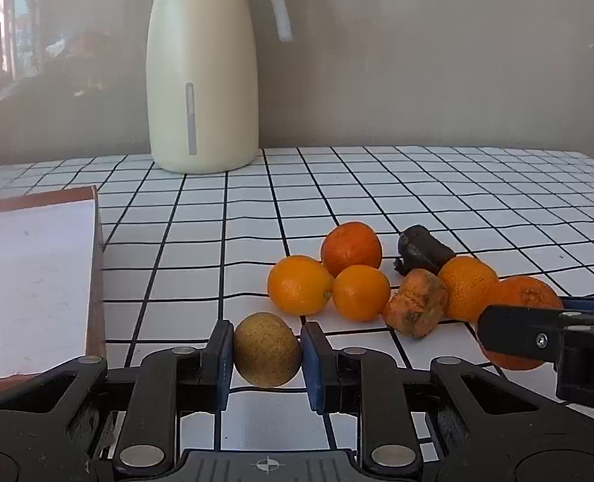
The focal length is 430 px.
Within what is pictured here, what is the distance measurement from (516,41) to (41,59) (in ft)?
2.418

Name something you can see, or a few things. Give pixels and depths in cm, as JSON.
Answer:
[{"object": "small yellow-brown fruit", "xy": [266, 349], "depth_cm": 13.6}, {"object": "checked tablecloth", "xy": [468, 200], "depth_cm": 41.6}]

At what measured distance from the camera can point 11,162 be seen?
1.836 feet

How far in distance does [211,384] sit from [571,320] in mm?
108

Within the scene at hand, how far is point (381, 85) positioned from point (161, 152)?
32.9 cm

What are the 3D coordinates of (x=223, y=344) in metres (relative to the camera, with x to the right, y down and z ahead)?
(-0.021, 0.030, 0.122)

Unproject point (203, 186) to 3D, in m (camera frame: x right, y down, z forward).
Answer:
(-0.097, -0.057, 0.440)

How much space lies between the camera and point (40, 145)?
55.8cm

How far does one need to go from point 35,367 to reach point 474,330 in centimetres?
24.1

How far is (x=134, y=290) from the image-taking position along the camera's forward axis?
0.261 meters

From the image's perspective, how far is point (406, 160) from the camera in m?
0.535

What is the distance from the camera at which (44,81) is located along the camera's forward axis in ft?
1.707

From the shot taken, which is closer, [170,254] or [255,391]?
[255,391]

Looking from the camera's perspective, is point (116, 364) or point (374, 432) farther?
point (116, 364)

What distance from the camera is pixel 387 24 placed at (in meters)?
0.551

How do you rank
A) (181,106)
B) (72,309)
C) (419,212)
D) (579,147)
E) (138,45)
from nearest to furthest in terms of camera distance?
(72,309) < (419,212) < (181,106) < (138,45) < (579,147)

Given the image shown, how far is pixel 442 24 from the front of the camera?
557 mm

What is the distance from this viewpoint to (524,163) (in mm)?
556
